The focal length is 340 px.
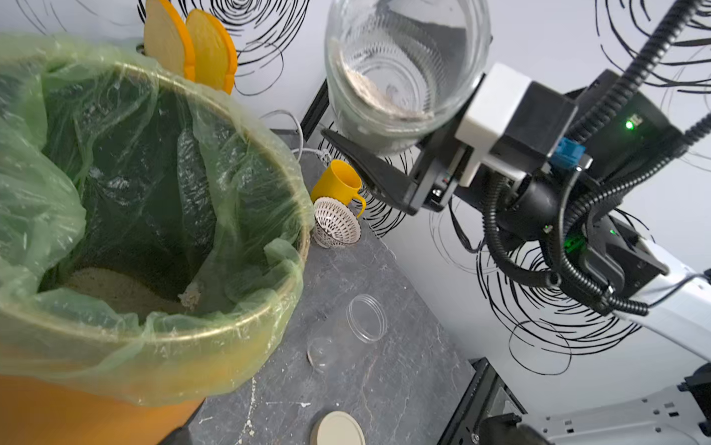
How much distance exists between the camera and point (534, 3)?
0.636 m

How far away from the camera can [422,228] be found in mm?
826

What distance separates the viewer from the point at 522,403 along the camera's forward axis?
75.7 centimetres

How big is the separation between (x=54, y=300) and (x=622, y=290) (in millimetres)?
372

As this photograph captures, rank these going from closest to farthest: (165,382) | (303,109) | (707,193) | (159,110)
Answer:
(165,382) → (159,110) → (707,193) → (303,109)

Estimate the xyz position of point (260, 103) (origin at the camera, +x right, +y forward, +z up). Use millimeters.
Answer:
(-222, 796, 258)

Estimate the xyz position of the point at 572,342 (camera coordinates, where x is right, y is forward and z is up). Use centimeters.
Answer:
(44.6, 68.3, -23.3)

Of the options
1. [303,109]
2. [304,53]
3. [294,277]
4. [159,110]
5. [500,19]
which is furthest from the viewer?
[303,109]

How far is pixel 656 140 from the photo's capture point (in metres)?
0.235

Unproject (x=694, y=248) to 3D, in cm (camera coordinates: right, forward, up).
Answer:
(55.8, 55.9, -4.1)

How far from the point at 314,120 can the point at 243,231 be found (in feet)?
2.191

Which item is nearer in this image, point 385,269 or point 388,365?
point 388,365

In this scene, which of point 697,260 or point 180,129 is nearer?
point 180,129

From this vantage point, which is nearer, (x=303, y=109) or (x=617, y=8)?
(x=617, y=8)

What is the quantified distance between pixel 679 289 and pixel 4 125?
1.560 ft

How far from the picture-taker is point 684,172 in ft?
1.815

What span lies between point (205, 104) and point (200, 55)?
0.220 metres

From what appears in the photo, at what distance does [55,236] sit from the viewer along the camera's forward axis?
168 mm

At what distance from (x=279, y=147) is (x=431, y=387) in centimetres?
52.5

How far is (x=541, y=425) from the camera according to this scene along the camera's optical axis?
45.0 centimetres

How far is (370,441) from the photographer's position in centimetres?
48.1

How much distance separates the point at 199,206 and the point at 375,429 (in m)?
0.400

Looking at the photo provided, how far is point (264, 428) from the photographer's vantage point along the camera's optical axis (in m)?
0.407
